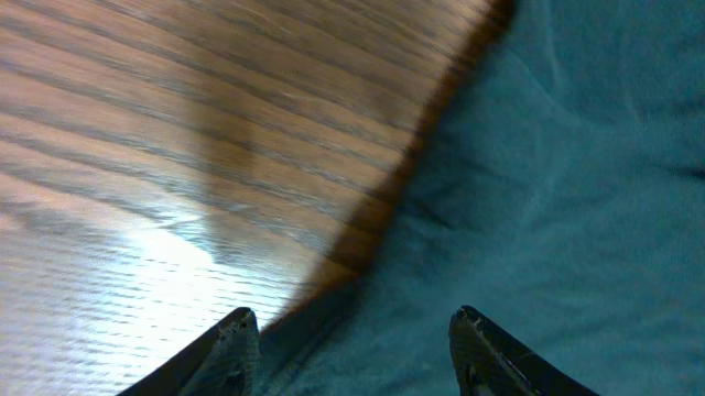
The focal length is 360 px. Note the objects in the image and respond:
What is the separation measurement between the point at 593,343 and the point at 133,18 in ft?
0.886

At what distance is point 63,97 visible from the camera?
0.113 meters

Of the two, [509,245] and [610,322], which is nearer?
[509,245]

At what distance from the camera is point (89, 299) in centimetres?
12.8

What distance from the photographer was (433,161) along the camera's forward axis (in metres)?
0.153

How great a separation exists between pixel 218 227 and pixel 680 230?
25.3cm

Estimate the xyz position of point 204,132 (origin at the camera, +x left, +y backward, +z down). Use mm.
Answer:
(53, -126, -23)

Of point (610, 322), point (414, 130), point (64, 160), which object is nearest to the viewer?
point (64, 160)

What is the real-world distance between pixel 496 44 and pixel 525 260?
103 millimetres

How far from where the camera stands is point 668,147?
0.626 ft

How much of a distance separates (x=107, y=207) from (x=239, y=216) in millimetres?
44

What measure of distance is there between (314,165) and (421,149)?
46 millimetres

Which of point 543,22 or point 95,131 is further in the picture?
point 543,22

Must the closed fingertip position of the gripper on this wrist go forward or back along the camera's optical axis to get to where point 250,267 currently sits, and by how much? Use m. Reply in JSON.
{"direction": "forward", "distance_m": 0.046}

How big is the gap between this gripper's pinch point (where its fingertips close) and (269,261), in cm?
5.9

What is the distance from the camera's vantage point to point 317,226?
0.145m

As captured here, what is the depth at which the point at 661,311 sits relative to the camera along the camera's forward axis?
0.713ft

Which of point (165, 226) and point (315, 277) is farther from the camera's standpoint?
point (315, 277)

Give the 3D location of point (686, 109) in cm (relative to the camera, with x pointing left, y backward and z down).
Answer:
(-17.7, -18.9, -4.8)

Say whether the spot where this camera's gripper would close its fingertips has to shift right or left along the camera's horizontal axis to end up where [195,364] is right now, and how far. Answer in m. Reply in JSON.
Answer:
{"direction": "left", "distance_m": 0.027}

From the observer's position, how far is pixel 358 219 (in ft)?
0.490

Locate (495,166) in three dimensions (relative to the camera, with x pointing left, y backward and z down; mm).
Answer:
(-63, -160, -14)

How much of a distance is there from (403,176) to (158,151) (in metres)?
0.093

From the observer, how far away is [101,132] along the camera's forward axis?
118mm

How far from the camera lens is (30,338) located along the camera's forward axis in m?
0.125

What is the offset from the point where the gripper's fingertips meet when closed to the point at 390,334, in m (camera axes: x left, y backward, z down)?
(-0.017, -0.068, 0.029)

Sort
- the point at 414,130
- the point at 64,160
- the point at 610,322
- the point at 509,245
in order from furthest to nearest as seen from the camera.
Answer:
the point at 610,322
the point at 509,245
the point at 414,130
the point at 64,160
